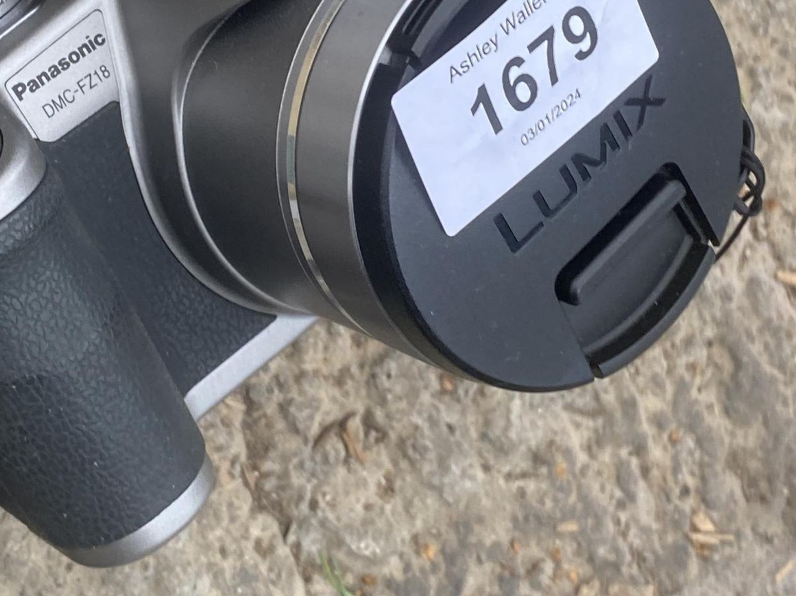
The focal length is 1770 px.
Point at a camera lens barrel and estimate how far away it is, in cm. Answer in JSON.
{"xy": [374, 197], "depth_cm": 23.0}
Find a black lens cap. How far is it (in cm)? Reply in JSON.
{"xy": [574, 202], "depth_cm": 24.5}
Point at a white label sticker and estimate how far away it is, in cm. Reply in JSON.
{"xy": [526, 79], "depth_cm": 23.9}
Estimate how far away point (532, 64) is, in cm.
24.0
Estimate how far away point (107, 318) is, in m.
0.244
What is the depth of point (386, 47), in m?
0.231
